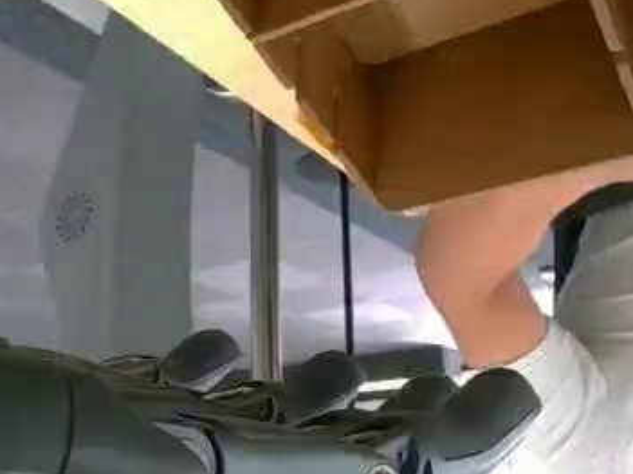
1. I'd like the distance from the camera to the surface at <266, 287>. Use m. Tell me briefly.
Depth: 1.759 m.
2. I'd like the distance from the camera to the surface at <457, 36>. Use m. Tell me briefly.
Depth: 0.281 m.
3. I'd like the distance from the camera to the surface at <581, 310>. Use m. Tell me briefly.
Depth: 0.784 m.
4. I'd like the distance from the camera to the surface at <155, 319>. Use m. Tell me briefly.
Depth: 1.355 m.
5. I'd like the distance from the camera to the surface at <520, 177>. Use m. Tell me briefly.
Depth: 0.254 m.
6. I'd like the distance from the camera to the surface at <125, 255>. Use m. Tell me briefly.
Depth: 1.326 m.
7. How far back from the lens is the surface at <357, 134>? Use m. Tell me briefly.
About 0.283 m from the camera.
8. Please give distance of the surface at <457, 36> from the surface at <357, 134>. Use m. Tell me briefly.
Straight line: 0.050 m.
